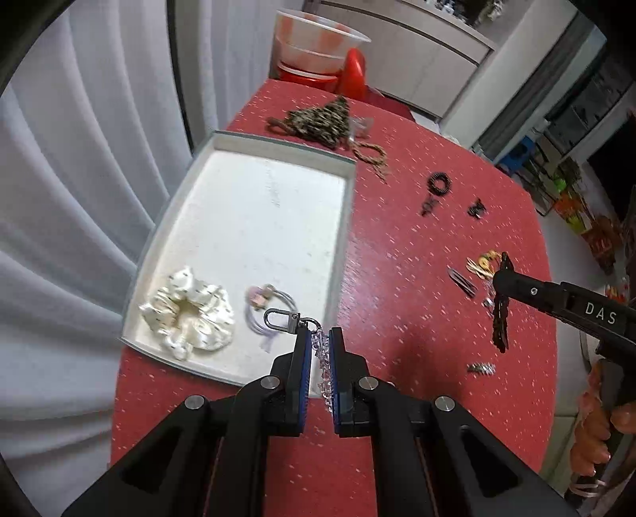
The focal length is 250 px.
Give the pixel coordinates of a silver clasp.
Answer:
(282, 320)

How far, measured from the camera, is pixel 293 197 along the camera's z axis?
0.305m

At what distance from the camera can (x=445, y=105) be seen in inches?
51.43

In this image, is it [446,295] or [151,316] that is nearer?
[151,316]

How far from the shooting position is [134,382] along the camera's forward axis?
195 mm

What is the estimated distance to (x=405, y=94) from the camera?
1329 mm

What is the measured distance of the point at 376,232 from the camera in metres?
0.318

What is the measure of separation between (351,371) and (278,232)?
22.2cm

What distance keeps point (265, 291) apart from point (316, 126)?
0.265m

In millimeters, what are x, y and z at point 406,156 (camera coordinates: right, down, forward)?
(159, -210, 393)

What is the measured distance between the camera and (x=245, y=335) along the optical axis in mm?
239

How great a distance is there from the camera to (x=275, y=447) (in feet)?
0.679

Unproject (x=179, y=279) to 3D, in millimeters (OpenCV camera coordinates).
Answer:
(-132, 7, 206)

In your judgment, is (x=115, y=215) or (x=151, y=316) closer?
(x=151, y=316)

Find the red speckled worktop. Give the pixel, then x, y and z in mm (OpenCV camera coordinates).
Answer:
(398, 222), at (111, -70, 331)

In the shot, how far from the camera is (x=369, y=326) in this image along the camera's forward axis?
272 mm

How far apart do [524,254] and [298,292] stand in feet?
1.582

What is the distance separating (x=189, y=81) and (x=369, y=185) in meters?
0.519

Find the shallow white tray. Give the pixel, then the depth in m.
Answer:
(254, 144), 0.301 m

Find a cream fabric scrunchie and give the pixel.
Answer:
[187,315]

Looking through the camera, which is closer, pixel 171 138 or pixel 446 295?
pixel 446 295
